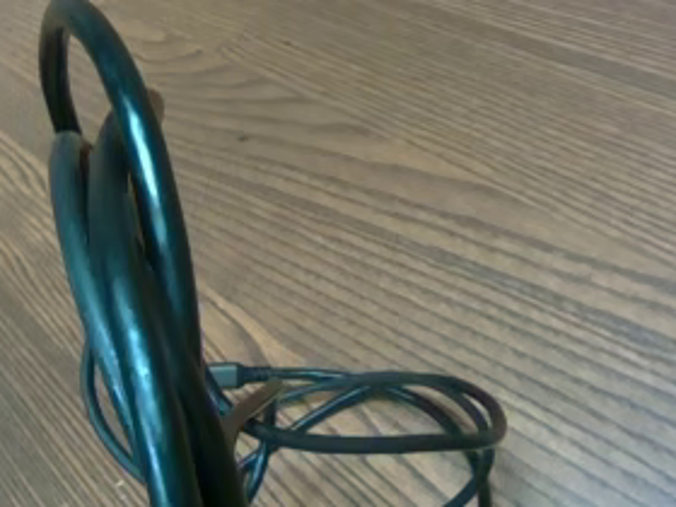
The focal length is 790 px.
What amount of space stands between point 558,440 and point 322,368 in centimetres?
9.9

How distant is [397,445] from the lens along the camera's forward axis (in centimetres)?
31.0

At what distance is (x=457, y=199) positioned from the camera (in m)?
0.38

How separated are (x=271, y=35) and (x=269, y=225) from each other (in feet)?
0.50

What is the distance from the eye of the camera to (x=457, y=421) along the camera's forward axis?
0.31 meters

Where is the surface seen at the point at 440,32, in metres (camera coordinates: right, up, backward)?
(0.055, 0.123, -0.450)

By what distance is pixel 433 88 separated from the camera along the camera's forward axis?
425mm

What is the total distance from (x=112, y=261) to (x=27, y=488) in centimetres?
30.4

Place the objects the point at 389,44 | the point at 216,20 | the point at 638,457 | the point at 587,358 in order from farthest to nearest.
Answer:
the point at 216,20 > the point at 389,44 > the point at 587,358 > the point at 638,457

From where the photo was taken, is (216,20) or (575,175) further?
(216,20)

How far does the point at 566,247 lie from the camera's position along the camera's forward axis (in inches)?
13.70

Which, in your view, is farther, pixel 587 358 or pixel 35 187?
pixel 35 187

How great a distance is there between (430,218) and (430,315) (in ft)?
0.17

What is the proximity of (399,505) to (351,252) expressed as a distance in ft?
0.41

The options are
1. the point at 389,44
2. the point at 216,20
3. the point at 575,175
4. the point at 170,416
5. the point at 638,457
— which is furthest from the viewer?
the point at 216,20

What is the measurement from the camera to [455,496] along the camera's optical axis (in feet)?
0.96

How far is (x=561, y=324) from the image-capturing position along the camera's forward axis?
12.85 inches

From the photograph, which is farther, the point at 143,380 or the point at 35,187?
the point at 35,187

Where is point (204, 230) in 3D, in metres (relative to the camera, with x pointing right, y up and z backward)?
(-0.071, 0.012, -0.407)

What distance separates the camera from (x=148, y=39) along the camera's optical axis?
0.52 metres

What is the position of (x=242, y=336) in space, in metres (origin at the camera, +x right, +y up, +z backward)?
(-0.045, -0.039, -0.361)

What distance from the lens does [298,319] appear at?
0.36m

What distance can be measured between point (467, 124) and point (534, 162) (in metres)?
0.04
